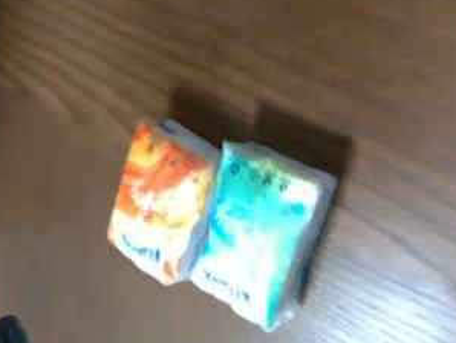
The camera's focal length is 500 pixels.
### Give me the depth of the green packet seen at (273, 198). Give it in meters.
0.214

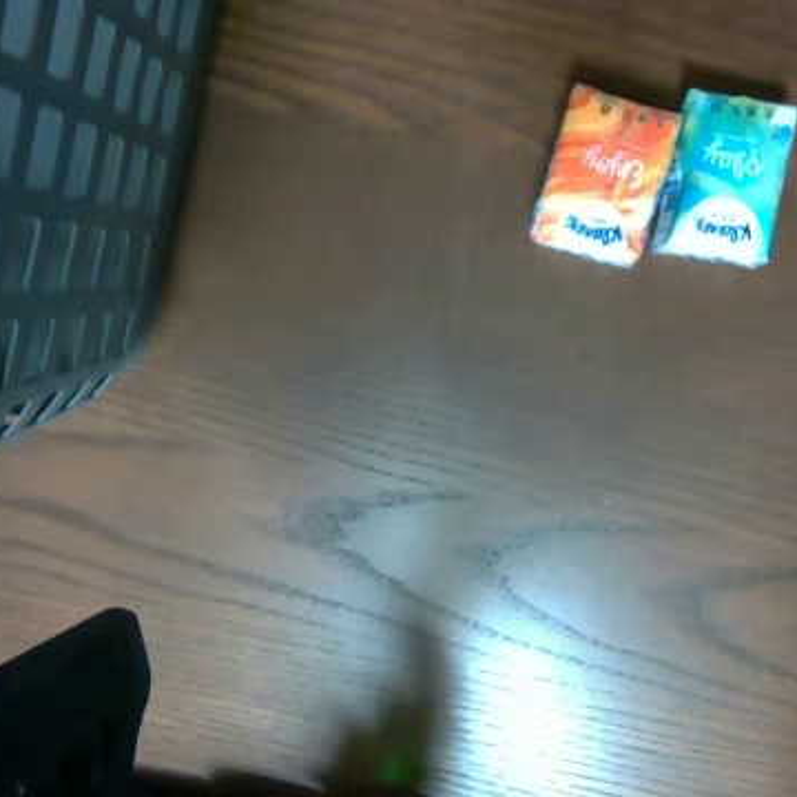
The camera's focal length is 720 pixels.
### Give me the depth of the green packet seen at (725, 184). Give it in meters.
0.328

